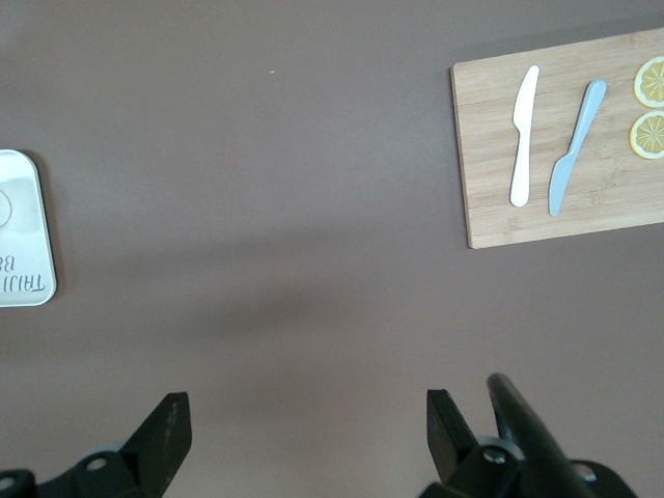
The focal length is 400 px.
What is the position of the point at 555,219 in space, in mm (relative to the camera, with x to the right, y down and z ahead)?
(290, -41, 524)

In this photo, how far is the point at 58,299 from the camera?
0.58 metres

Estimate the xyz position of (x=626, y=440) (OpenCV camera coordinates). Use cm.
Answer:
(42.8, 27.8, 58.3)

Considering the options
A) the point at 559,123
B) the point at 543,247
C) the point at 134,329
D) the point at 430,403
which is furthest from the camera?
the point at 134,329

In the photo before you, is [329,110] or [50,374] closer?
[329,110]

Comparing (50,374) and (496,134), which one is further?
(50,374)

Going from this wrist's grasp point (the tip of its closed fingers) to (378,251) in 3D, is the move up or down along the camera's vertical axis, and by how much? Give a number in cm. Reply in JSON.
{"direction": "up", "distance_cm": 5.8}

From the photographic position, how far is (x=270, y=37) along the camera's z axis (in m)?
0.51

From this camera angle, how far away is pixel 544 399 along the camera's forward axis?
57.8 centimetres

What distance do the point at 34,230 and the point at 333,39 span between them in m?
0.49

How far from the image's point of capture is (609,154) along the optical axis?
50.8cm

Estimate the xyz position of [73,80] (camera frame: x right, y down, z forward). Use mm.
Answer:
(-350, -228, 533)

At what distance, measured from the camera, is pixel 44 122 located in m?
0.54

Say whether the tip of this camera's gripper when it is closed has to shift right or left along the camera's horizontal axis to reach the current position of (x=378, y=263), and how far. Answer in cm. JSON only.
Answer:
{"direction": "right", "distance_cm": 7.1}

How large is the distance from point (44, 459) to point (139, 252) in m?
0.38

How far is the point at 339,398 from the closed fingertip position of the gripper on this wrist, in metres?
0.46

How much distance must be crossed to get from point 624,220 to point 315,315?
43.1 centimetres

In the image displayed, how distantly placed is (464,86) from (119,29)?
0.45 meters

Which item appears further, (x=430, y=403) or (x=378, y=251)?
(x=378, y=251)

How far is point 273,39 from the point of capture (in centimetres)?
51.4

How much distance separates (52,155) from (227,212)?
0.840ft

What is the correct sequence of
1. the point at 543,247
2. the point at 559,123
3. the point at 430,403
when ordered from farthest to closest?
the point at 543,247 > the point at 559,123 > the point at 430,403

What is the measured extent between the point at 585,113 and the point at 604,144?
0.156 feet

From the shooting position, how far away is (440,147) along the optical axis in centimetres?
52.8

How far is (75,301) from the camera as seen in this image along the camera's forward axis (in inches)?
22.97

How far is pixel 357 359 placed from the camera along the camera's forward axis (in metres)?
0.58

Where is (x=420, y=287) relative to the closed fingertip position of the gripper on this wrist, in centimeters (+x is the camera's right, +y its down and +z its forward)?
(13.1, -0.8, 39.5)
